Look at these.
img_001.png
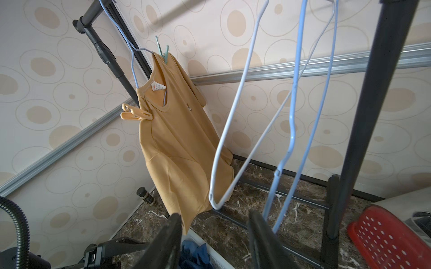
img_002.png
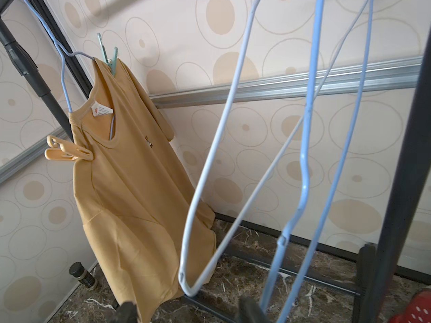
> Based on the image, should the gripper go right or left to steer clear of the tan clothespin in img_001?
right
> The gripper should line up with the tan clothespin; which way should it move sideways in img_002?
left
